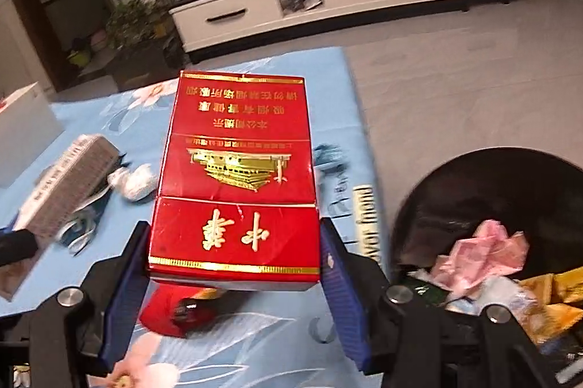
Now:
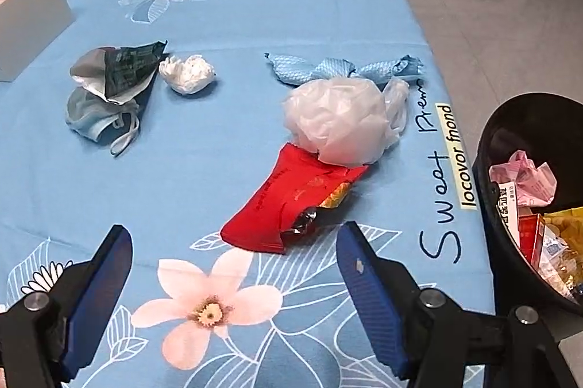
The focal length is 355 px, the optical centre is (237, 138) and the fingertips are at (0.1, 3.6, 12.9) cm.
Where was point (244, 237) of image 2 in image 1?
[154, 323]
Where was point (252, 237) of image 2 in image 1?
[159, 323]
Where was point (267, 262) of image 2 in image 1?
[171, 344]
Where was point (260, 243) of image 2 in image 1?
[164, 328]
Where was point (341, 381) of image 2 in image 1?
out of view
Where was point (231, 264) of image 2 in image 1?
[143, 345]
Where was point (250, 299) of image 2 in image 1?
[154, 374]
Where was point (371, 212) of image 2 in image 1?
[267, 301]
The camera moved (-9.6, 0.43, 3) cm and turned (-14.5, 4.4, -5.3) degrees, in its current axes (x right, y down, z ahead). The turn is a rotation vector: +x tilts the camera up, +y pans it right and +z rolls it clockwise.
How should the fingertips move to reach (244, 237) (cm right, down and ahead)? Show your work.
In image 1: (154, 323)
Lens distortion: too large to triangulate
Estimated depth ≈ 22.2 cm
Right of the camera ≈ 0.4 cm
Down from the camera ≈ 6.4 cm
From the fingertips = (right, down, depth) − fingertips = (0.4, 6.4, 22.2) − (0.1, 3.6, 12.9) = (0.3, 2.8, 9.3) cm
Between the fingers? no
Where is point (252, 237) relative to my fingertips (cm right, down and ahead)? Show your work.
In image 1: (159, 323)
Lens distortion: too large to triangulate
Estimated depth ≈ 21.9 cm
Right of the camera ≈ 0.9 cm
Down from the camera ≈ 6.3 cm
From the fingertips = (right, down, depth) − fingertips = (0.9, 6.3, 21.9) − (0.1, 3.6, 12.9) = (0.8, 2.7, 9.0) cm
Between the fingers? no
